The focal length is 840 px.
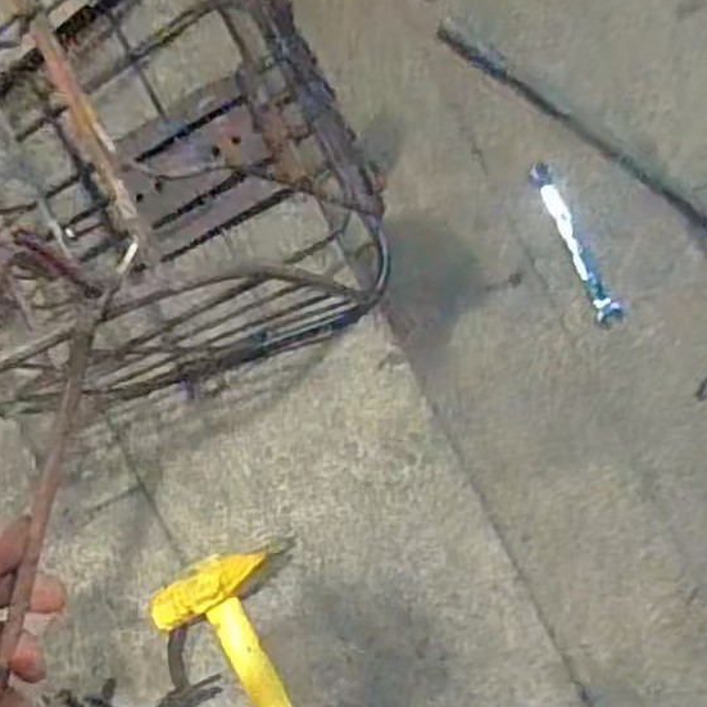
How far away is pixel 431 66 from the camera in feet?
1.999

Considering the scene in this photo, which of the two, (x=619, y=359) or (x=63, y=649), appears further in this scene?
(x=619, y=359)

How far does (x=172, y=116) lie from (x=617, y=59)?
0.286m

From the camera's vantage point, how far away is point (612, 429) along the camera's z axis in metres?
0.582

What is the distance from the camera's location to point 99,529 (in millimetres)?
549

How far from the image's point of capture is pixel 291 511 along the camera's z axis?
559 mm

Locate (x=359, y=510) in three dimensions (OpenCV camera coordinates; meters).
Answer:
(0.002, 0.107, 0.563)

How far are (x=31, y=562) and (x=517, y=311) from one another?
370 millimetres

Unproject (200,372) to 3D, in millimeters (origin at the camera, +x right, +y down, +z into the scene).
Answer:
(-105, 15, 566)

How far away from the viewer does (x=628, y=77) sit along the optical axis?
0.614 meters

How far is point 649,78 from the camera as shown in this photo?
61.4cm

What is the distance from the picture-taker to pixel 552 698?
55.1 centimetres

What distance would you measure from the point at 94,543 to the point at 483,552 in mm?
263

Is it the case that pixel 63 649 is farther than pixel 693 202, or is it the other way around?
pixel 693 202

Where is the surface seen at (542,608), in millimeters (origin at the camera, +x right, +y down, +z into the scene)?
(122, 172, 560)

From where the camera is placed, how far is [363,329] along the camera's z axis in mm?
581

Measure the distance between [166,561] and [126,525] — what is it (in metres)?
0.037

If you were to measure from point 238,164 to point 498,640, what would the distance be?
1.170 feet

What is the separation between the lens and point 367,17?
0.614 metres

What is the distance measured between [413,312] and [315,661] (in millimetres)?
242

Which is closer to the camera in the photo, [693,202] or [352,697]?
[352,697]
